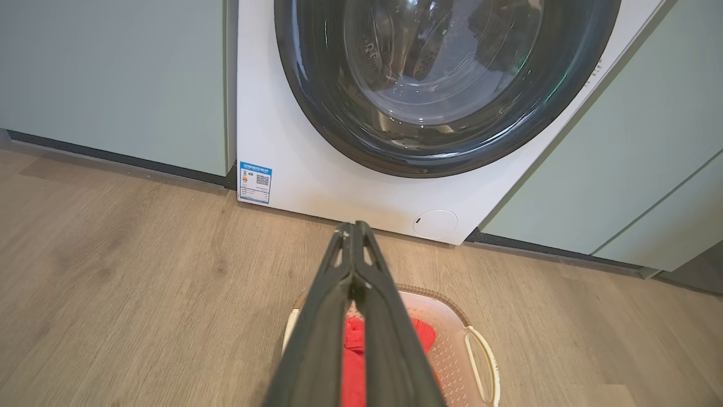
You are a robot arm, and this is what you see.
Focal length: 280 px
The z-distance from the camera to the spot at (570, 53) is 40.8 cm.
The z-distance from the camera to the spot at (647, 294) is 91.3 cm.
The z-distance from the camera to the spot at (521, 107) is 46.6 cm.
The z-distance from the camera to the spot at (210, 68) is 45.0 cm.
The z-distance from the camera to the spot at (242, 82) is 46.1 cm.
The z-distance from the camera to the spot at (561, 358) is 63.3 cm.
